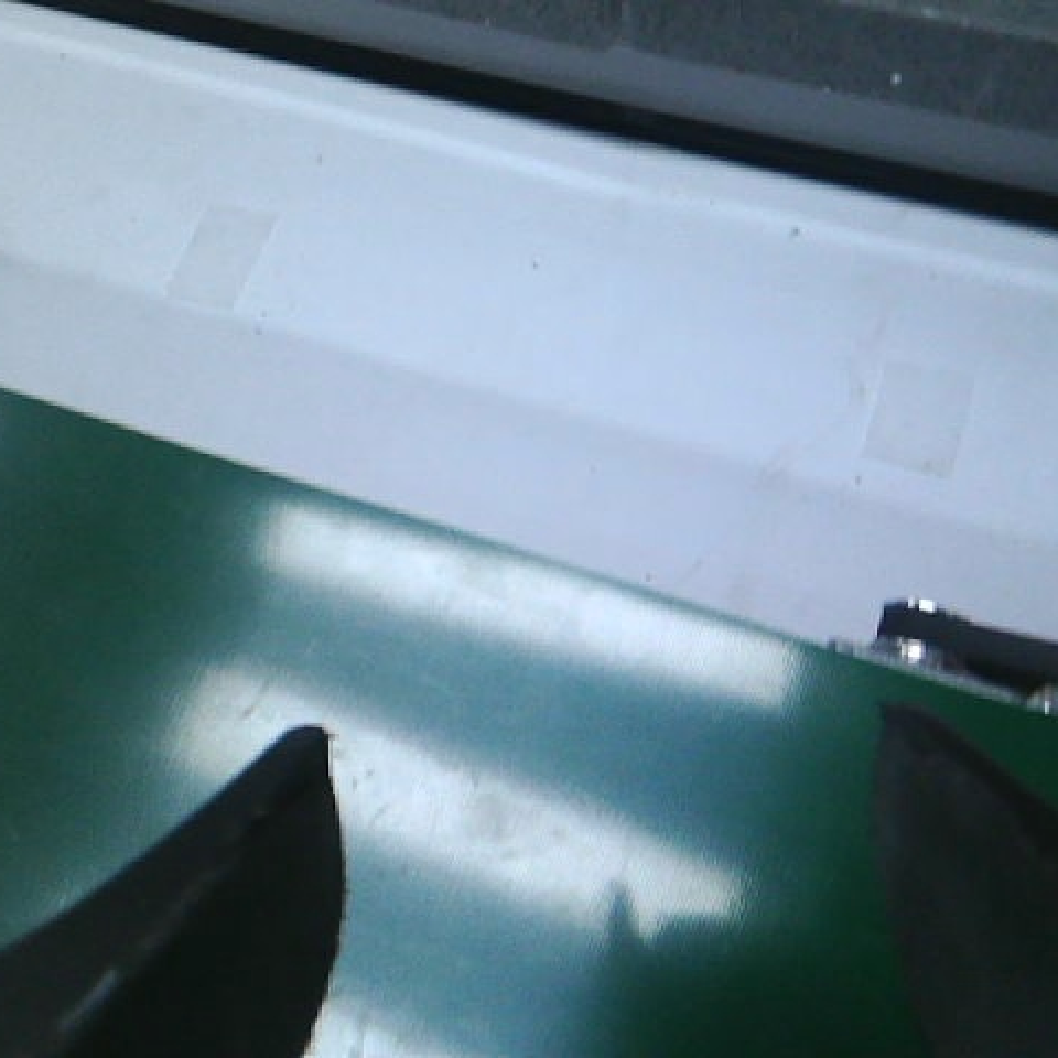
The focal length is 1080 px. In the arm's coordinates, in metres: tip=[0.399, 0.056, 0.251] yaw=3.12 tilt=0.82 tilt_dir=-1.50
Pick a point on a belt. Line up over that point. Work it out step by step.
Belt: pixel (230, 598)
Spot straight below the gripper: (686, 927)
Error right in the image ≈ -0.120 m
Error up in the image ≈ 0.085 m
Image right, in the arm's axes = (cos(yaw), sin(yaw)) = (cos(3.12), sin(3.12)) = (-1.000, 0.022)
Image up, in the arm's axes = (-sin(yaw), cos(yaw)) = (-0.022, -1.000)
Move = error right * image right + error up * image up = -0.120 * (-1.000, 0.022) + 0.085 * (-0.022, -1.000) = (0.118, -0.088) m
Goal = tip + move = (0.399, 0.056) + (0.118, -0.088) = (0.517, -0.032) m
Distance to move = sqrt(0.118^2 + (-0.088)^2) = 0.147 m
Lined up to begin with (within 0.02 m)? 0.147 >= 0.02, so no
